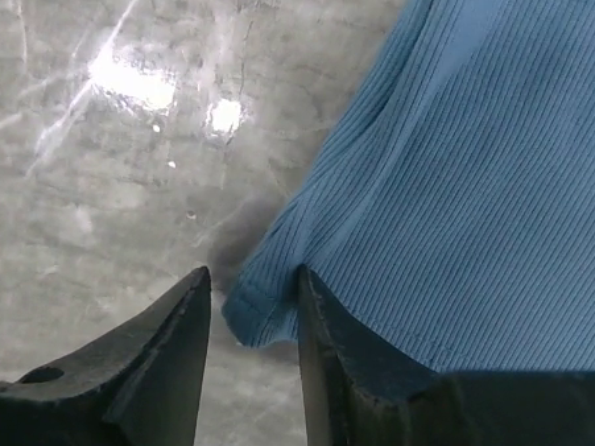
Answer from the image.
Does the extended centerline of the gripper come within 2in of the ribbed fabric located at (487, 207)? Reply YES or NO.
NO
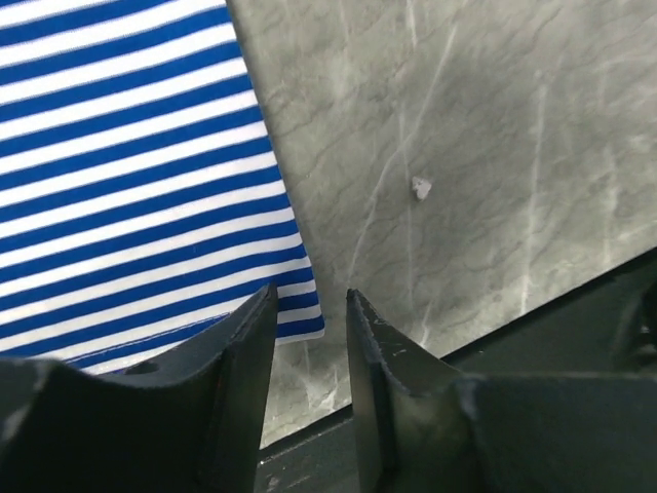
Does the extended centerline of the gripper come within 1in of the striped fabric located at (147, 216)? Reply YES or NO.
NO
